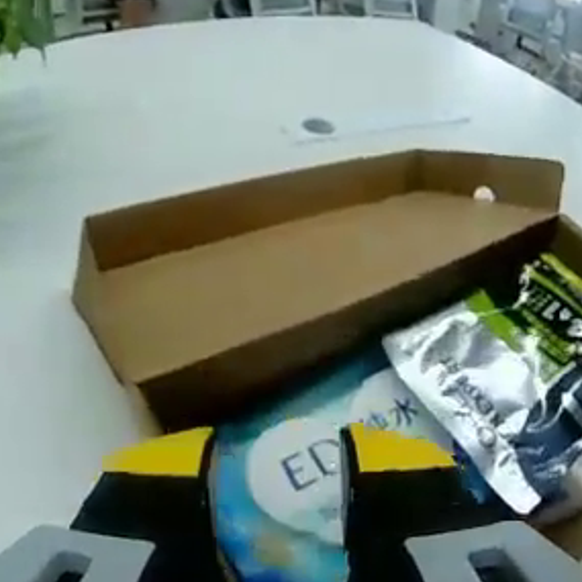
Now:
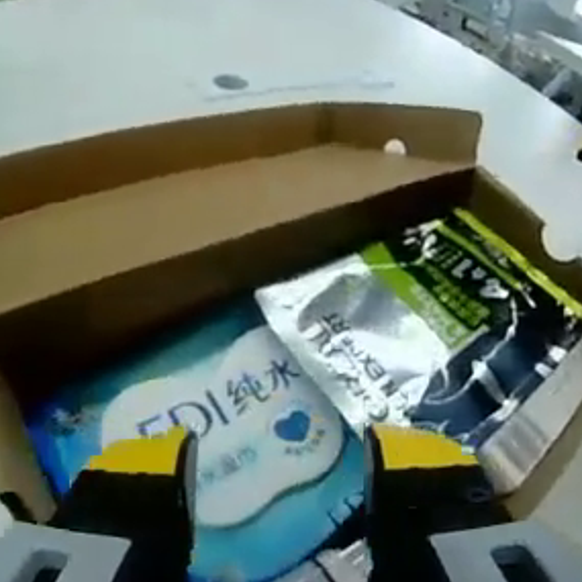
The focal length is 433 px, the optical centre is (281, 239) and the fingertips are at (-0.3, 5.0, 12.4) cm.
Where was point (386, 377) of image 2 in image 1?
[493, 411]
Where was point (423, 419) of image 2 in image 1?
[524, 445]
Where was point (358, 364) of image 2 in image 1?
[470, 400]
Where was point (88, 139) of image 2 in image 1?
[207, 191]
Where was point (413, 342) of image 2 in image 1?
[514, 378]
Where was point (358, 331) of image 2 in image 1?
[469, 371]
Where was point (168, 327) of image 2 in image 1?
[304, 372]
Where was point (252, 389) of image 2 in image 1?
[379, 425]
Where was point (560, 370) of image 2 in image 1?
out of view
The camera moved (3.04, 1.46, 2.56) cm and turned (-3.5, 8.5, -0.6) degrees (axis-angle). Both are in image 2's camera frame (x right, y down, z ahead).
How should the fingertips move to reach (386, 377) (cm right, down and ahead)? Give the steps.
Match in image 1: (493, 411)
Lens distortion: too large to triangulate
Depth by eye ≈ 17.3 cm
Right of the camera ≈ 4.4 cm
Down from the camera ≈ 5.8 cm
From the fingertips = (right, down, depth) - fingertips = (4.4, 5.8, 17.3) - (-0.3, 5.0, 12.4) = (4.7, 0.8, 4.9) cm
Between the fingers? no
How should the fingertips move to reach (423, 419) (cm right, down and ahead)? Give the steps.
Match in image 1: (524, 445)
Lens distortion: too large to triangulate
Depth by eye ≈ 15.9 cm
Right of the camera ≈ 5.8 cm
Down from the camera ≈ 7.4 cm
From the fingertips = (right, down, depth) - fingertips = (5.8, 7.4, 15.9) - (-0.3, 5.0, 12.4) = (6.1, 2.4, 3.5) cm
Between the fingers? no
